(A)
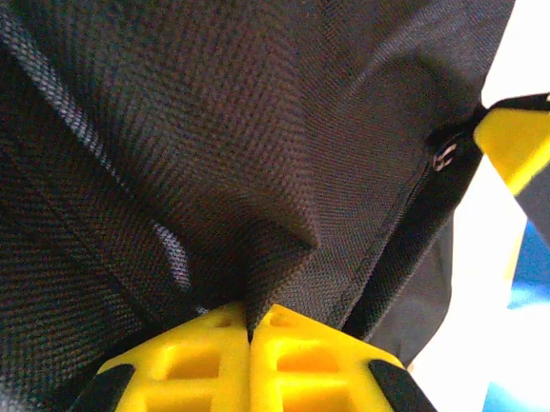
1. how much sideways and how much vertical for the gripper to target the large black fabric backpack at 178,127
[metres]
0.013 metres left and 0.052 metres up
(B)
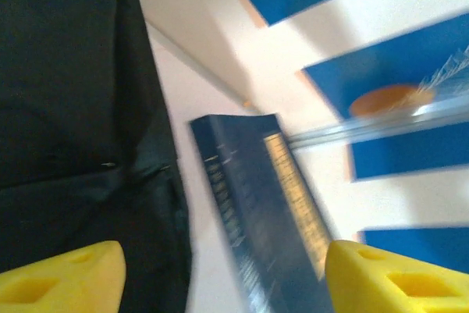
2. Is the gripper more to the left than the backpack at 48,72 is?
no
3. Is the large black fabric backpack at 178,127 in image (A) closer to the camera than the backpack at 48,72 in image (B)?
yes
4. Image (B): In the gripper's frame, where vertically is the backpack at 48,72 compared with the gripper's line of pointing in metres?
0.026 metres up
